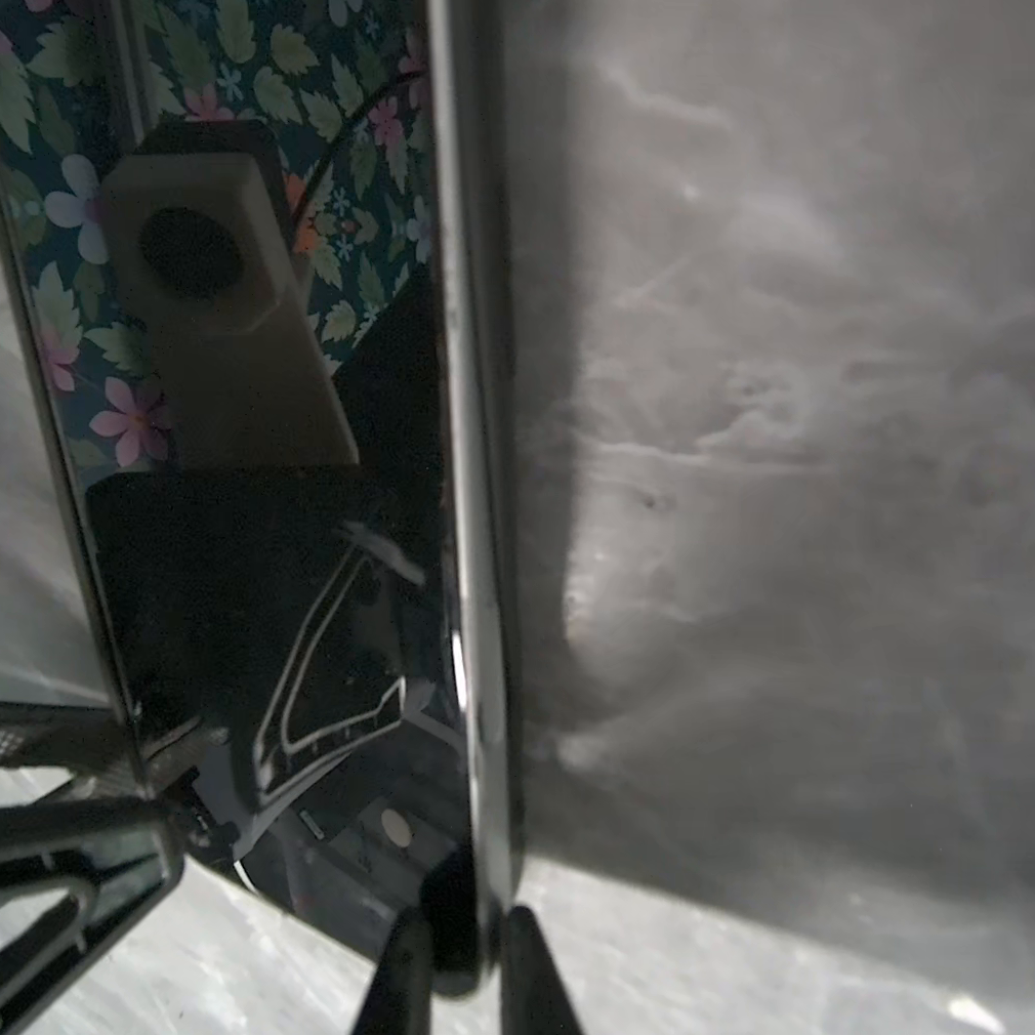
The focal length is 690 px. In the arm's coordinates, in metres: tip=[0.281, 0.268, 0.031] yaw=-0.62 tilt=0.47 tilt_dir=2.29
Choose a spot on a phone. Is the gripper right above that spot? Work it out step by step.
Phone: pixel (281, 594)
Where the gripper would land: (453, 932)
Offset right in the picture ~ -0.031 m
Offset up in the picture ~ 0.039 m
Picture right, in the arm's axes = (cos(yaw), sin(yaw)) = (cos(-0.62), sin(-0.62)) = (0.814, -0.581)
Picture up, in the arm's axes = (-sin(yaw), cos(yaw)) = (0.581, 0.814)
Move = offset right * picture right + offset up * picture up = -0.031 * (0.814, -0.581) + 0.039 * (0.581, 0.814) = (-0.003, 0.050) m
Target = tip + move = (0.281, 0.268) + (-0.003, 0.050) = (0.278, 0.318) m
Distance to move = sqrt((-0.003)**2 + 0.050**2) = 0.050 m
Lined up (within 0.02 m)? 0.050 >= 0.02, so no
